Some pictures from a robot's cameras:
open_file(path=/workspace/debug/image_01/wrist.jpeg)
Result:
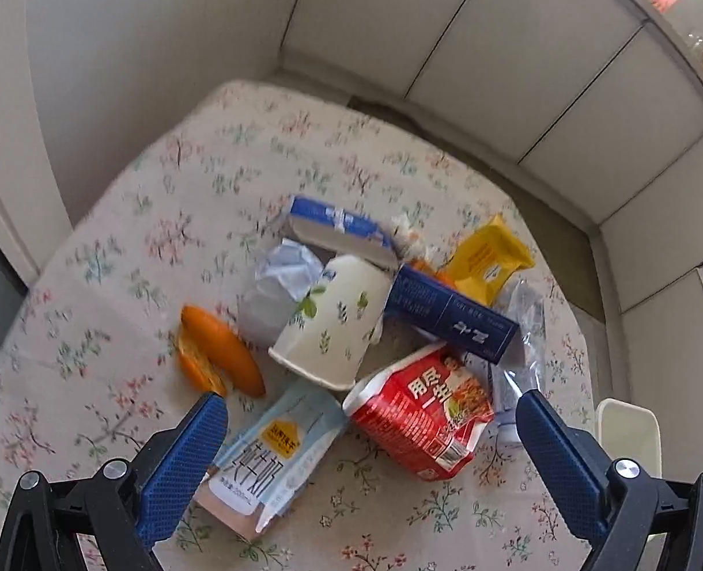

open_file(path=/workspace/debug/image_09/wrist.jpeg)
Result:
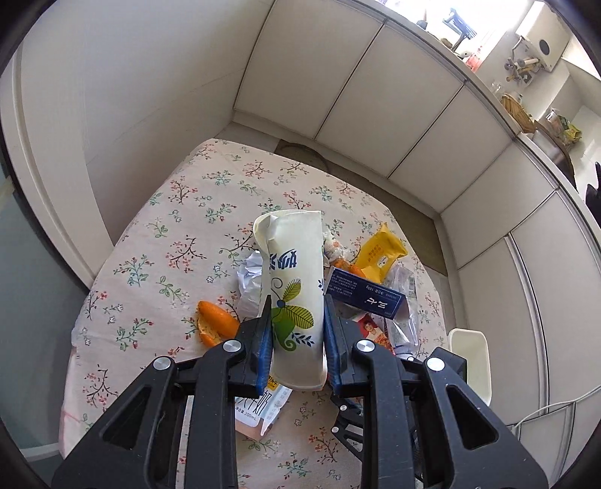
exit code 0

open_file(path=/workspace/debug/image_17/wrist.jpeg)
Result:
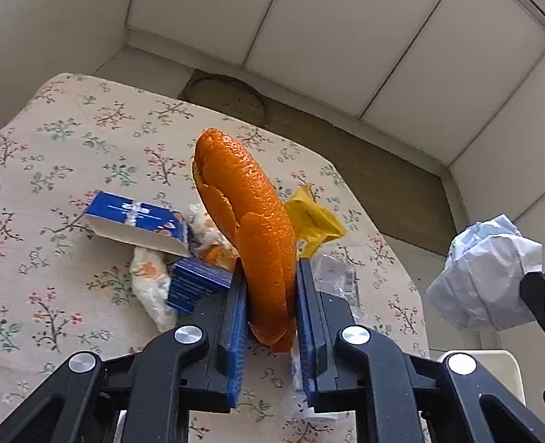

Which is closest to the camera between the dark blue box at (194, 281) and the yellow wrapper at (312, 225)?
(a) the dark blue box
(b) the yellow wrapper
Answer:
(a) the dark blue box
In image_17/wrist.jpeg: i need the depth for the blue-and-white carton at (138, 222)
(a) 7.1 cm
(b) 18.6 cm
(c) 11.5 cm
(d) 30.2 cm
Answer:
(d) 30.2 cm
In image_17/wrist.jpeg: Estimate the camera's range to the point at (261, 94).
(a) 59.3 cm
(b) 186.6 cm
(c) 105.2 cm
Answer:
(c) 105.2 cm
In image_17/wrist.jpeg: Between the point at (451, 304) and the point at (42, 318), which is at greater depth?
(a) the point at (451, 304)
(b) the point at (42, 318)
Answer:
(b) the point at (42, 318)
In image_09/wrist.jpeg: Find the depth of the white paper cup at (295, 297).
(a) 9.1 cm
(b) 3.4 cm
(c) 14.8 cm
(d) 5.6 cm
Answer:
(a) 9.1 cm
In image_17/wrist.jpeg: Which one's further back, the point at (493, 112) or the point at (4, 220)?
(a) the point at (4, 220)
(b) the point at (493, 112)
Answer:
(b) the point at (493, 112)
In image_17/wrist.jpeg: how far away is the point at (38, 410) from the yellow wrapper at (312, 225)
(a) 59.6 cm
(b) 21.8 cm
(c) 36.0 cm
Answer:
(c) 36.0 cm
